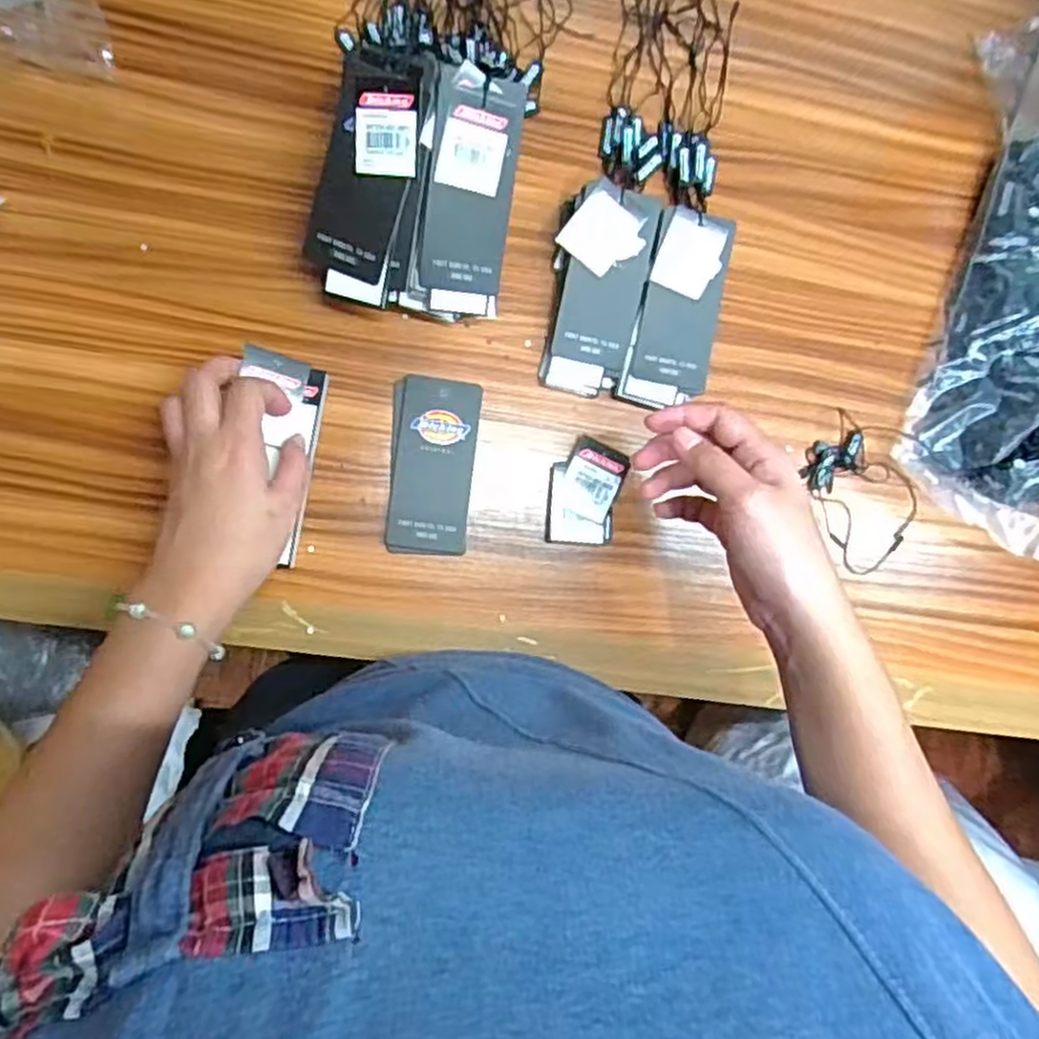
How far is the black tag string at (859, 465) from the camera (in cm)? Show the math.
Endpoints: (850, 414), (851, 574)
Physical size ≈ 11.1 cm
Apparent size = √((851 - 850)² + (574 - 414)²) = 160 px
Focal length ≈ 760 px
Distance = focal length × physical size / apparent size = 760 × 11.1 / 160 = 52.7 cm
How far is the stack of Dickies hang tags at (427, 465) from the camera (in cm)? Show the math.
Endpoints: (440, 379), (420, 554)
Physical size ≈ 11.2 cm
Apparent size = √((440 - 420)² + (554 - 379)²) = 176 px
Distance = focal length × physical size / apparent size = 760 × 11.2 / 176 = 48.4 cm
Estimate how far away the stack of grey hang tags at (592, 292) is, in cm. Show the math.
Endpoints: (616, 185), (571, 394)
Physical size ≈ 13.8 cm
Apparent size = √((616 - 571)² + (394 - 185)²) = 214 px
Distance = focal length × physical size / apparent size = 760 × 13.8 / 214 = 49.0 cm
